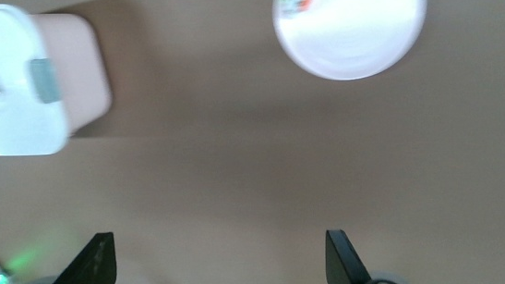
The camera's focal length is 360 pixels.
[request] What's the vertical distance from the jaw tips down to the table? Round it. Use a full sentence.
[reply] The tool tip's height over the table is 15 in.
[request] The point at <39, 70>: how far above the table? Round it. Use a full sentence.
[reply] The point at <39, 70> is 6 in above the table.
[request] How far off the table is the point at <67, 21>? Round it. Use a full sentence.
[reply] Relative to the table, the height of the point at <67, 21> is 2 in.
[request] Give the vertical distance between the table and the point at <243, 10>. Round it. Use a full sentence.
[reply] Measured up from the table, the point at <243, 10> is at 0 in.
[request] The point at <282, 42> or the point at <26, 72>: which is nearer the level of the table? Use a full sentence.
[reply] The one that's lower is the point at <282, 42>.
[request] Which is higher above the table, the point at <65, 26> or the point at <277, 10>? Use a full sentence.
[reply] The one that's higher is the point at <65, 26>.
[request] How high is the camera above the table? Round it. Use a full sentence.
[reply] The lens's height over the table is 20 in.
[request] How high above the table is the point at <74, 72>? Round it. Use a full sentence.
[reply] Measured up from the table, the point at <74, 72> is at 3 in.
